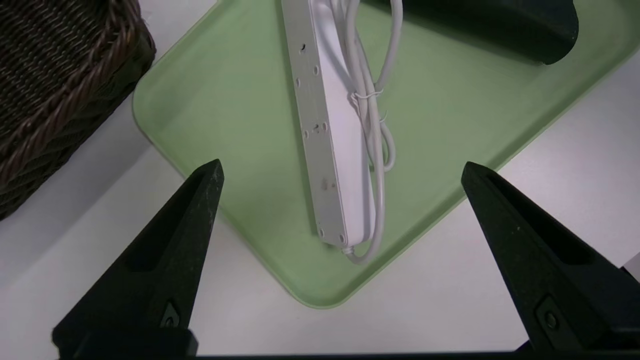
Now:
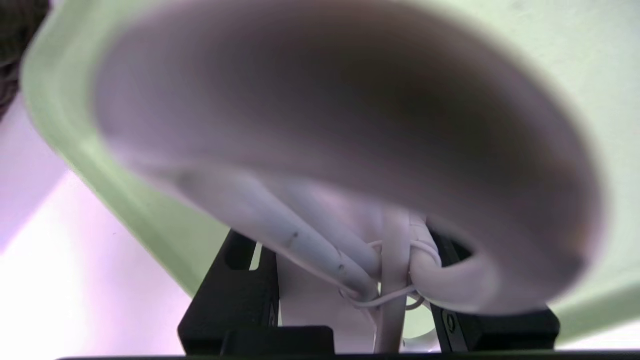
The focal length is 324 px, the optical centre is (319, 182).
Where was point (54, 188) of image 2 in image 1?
[129, 171]
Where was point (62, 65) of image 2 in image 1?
[156, 88]
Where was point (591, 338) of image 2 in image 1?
[467, 207]
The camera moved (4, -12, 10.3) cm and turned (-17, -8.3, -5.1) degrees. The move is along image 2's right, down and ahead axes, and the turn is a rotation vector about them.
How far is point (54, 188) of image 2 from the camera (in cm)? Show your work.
Match in image 1: (129, 171)
Lens distortion: small
Without the rotation = (129, 171) rotated by (17, 8.3, 5.1) degrees = (184, 60)
Shift in x = 184 − 54 = 130 px
Pixels from centre = 184 − 319 = -135 px
Depth = (focal length × move right − pixels from centre × move ahead) ÷ shift = (324 × 4 − (-135) × 10.3) ÷ 130 = (1296 − (-1390.5)) ÷ 130 = 2686.5 ÷ 130 = 20.7 cm
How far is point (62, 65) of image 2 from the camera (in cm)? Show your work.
Match in image 1: (156, 88)
Lens distortion: small
Without the rotation = (156, 88) rotated by (17, 8.3, 5.1) degrees = (206, -34)
Shift in x = 206 − 62 = 144 px
Pixels from centre = 206 − 319 = -113 px
Depth = (focal length × move right − pixels from centre × move ahead) ÷ shift = (324 × 4 − (-113) × 10.3) ÷ 144 = (1296 − (-1163.9)) ÷ 144 = 2459.9 ÷ 144 = 17.1 cm
